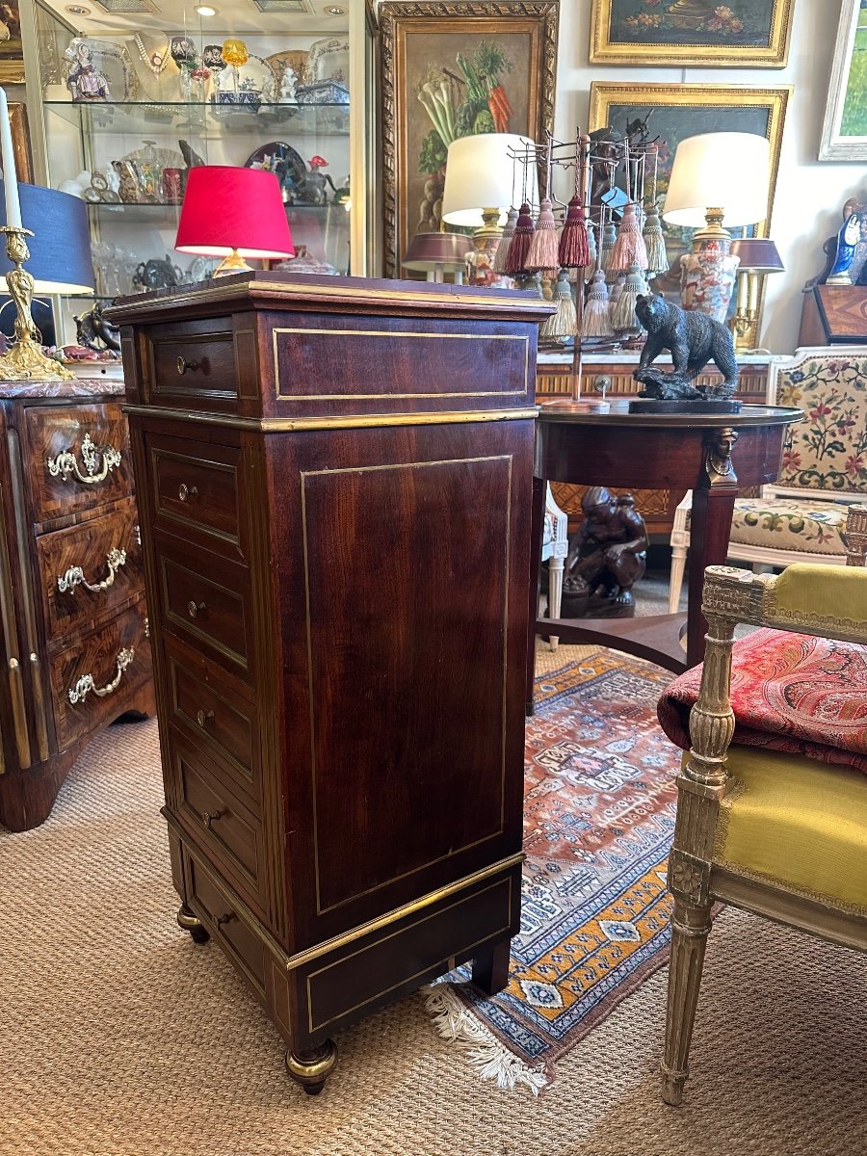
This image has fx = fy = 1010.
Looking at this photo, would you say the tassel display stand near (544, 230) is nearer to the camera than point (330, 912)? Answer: Nope.
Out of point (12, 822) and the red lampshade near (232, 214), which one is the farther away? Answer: The red lampshade near (232, 214).
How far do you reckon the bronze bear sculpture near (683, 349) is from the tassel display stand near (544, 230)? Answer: 0.44 meters.
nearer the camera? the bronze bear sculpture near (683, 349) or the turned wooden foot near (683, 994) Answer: The turned wooden foot.
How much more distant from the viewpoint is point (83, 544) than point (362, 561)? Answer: 0.87 meters.
